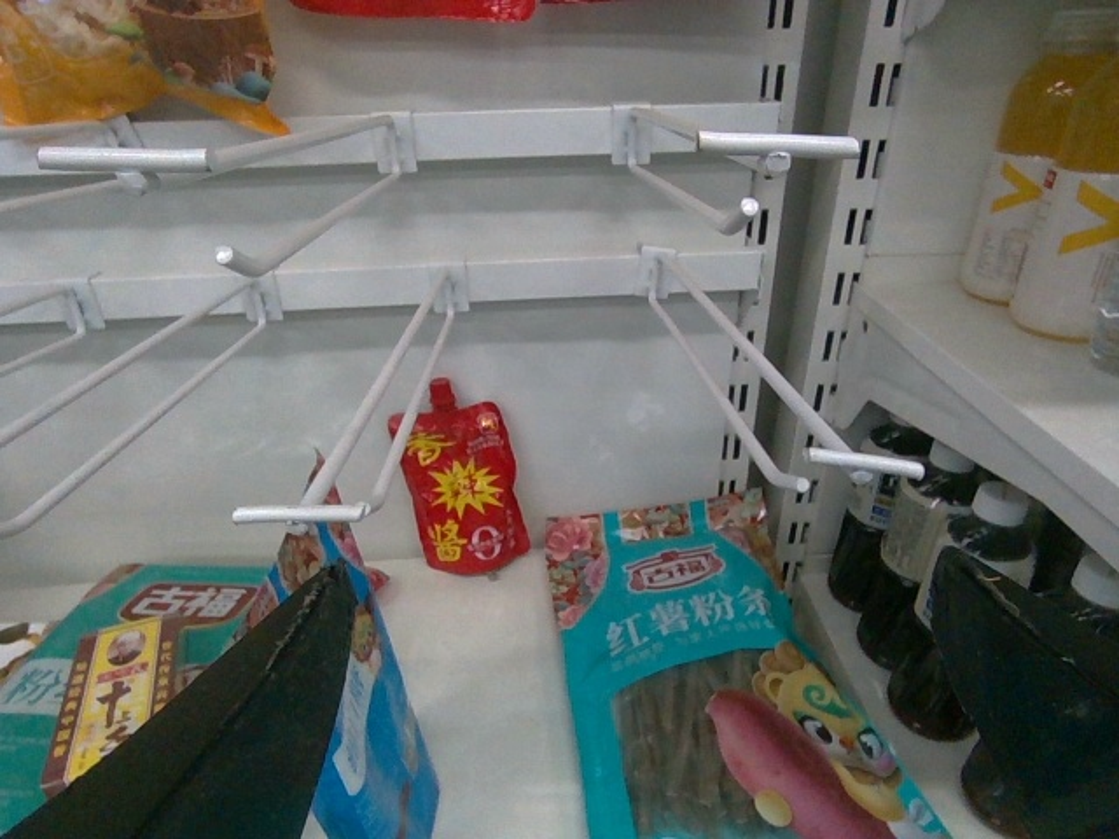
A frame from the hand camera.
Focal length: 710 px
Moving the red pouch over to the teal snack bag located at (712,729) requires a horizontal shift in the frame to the right.
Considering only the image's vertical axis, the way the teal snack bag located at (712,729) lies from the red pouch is down.
